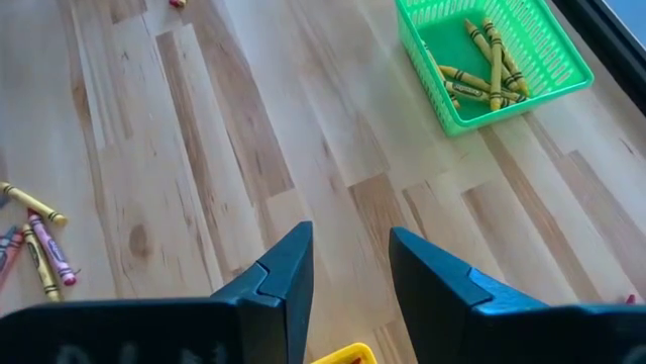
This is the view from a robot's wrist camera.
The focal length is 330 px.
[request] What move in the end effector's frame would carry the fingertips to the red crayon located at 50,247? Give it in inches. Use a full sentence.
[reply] The TCP reaches the red crayon located at 50,247 after a tool-frame translation of 10.6 in left, 4.2 in down and 6.5 in forward.
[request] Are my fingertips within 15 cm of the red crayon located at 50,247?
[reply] No
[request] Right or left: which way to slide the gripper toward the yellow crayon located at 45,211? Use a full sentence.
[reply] Relative to my fingers, the yellow crayon located at 45,211 is on my left.
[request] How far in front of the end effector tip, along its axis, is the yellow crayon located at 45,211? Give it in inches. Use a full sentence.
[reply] The remaining forward travel before the fingers are even with the yellow crayon located at 45,211 is 7.3 in.
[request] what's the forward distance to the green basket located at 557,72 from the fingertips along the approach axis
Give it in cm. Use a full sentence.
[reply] Along where the gripper points, the separation between its tips and the green basket located at 557,72 is 19.2 cm.
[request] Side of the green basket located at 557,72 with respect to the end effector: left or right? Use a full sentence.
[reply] To center on the green basket located at 557,72, the arm must translate right.
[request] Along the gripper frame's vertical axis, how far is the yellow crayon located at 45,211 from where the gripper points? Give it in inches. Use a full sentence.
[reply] The gripper's vertical error to the yellow crayon located at 45,211, expressed in its own frame, is 3.1 in down.
